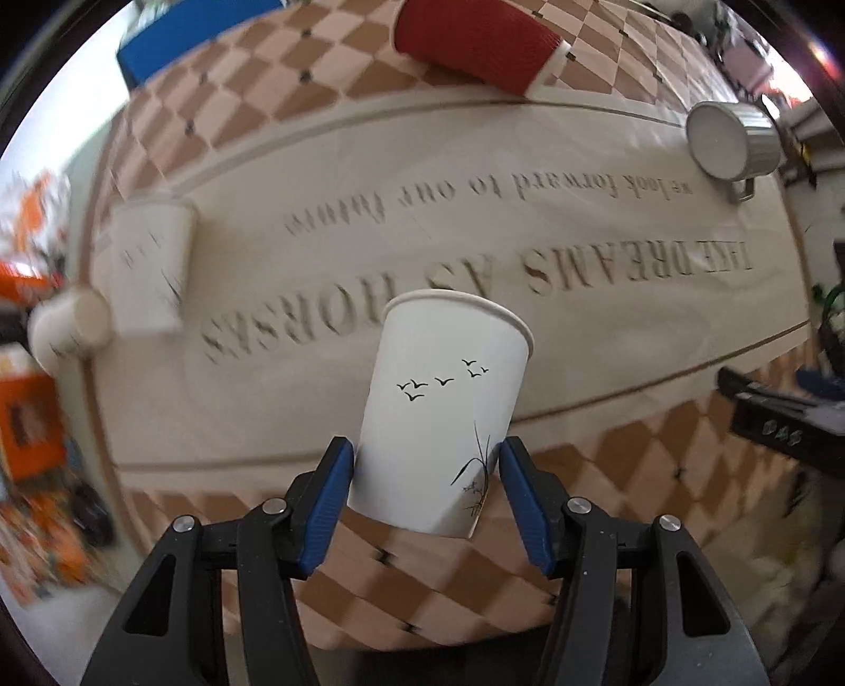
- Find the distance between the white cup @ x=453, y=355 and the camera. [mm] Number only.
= 104
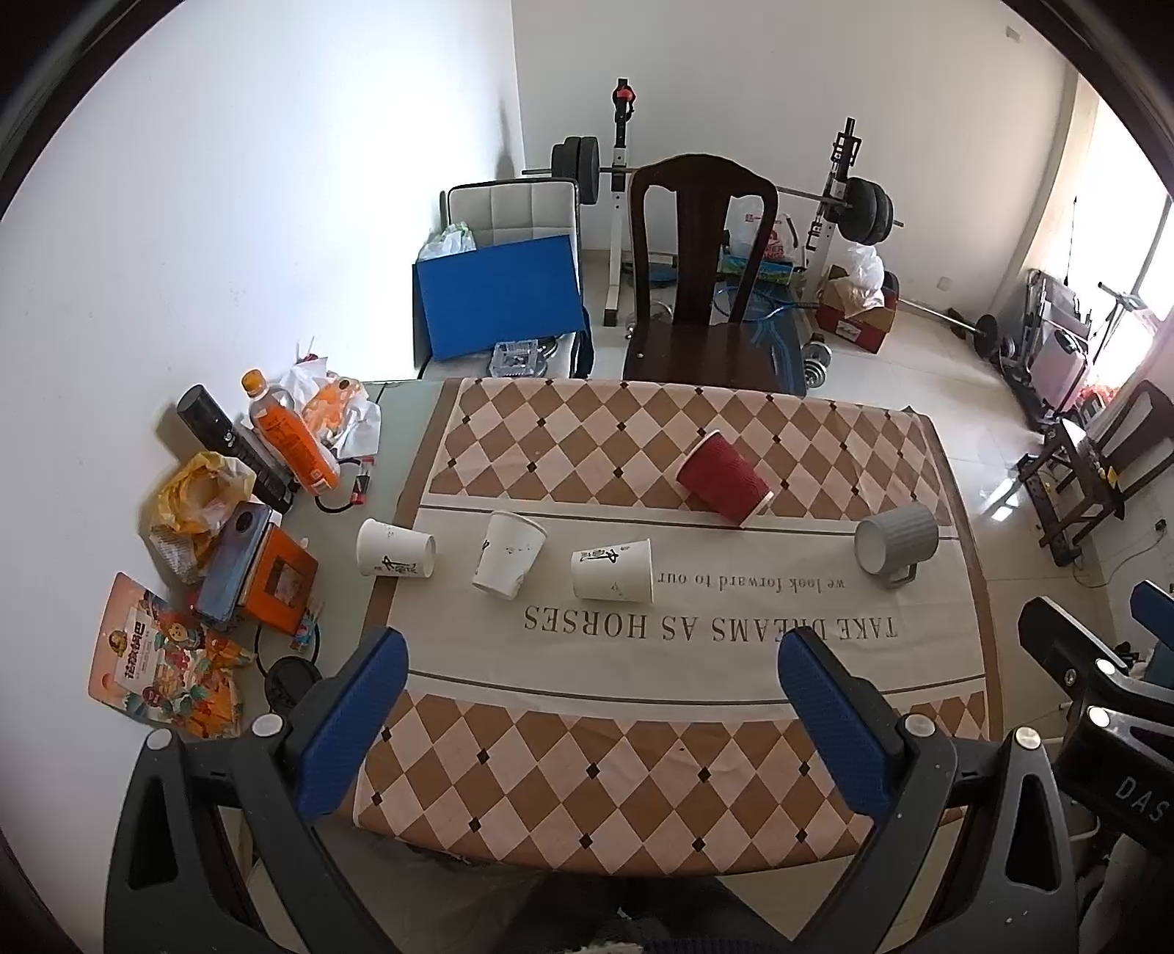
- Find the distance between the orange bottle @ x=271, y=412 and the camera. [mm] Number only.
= 469
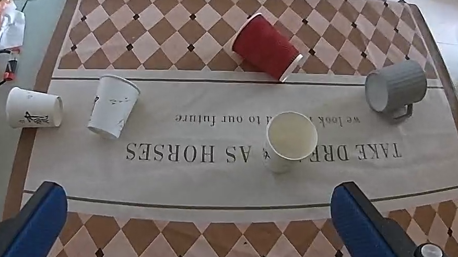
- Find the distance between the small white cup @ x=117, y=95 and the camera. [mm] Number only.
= 499
